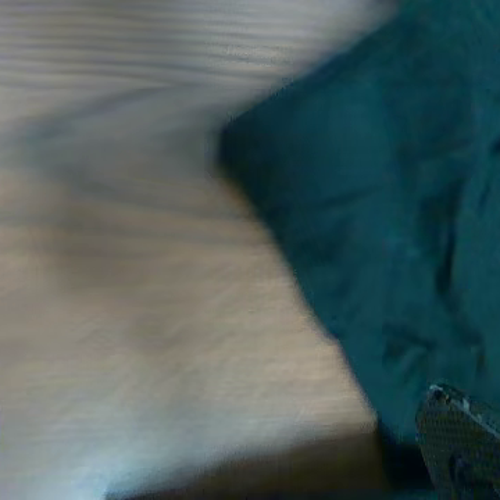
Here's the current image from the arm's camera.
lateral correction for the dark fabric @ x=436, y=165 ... Right.
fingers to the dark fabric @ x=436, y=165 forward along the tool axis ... 0.187 m.
